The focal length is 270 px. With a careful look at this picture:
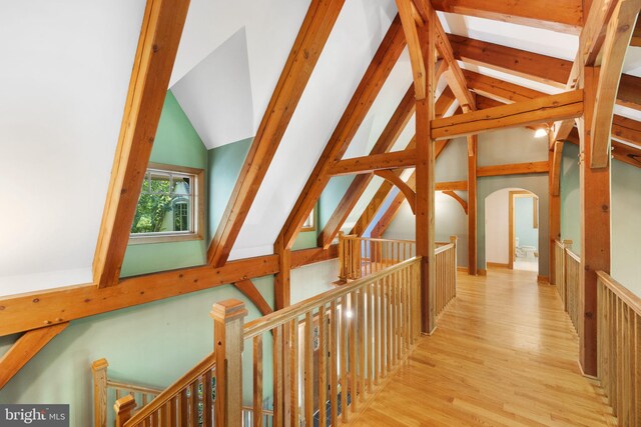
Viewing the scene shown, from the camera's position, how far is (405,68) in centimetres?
418

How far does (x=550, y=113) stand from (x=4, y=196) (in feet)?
13.8

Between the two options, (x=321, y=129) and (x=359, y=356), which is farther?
(x=321, y=129)

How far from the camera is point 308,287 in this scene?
17.8 feet

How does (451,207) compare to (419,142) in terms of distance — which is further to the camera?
(451,207)

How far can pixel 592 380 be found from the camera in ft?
7.14

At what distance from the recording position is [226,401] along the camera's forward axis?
118 centimetres

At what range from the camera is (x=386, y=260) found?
597 centimetres

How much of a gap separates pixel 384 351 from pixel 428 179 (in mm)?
1819

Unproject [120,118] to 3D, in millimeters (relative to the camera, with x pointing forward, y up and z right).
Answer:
(1892, 666, -1399)

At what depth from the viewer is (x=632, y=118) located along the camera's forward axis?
3469 mm

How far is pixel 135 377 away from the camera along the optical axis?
2.92 m

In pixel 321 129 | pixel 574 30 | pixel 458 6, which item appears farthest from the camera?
pixel 321 129

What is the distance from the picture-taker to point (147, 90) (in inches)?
67.7

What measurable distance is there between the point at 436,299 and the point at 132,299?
3.45 meters

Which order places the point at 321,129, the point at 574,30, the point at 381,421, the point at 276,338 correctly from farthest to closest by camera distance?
the point at 321,129, the point at 574,30, the point at 381,421, the point at 276,338

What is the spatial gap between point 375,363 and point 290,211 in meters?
2.55

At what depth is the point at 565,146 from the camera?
5141 millimetres

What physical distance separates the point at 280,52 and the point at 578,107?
8.32 feet

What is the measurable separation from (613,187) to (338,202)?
485 cm

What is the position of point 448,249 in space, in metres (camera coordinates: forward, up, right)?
(3.90, -0.52, 1.84)

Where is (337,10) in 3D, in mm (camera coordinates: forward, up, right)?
(2336, 1758, 143)
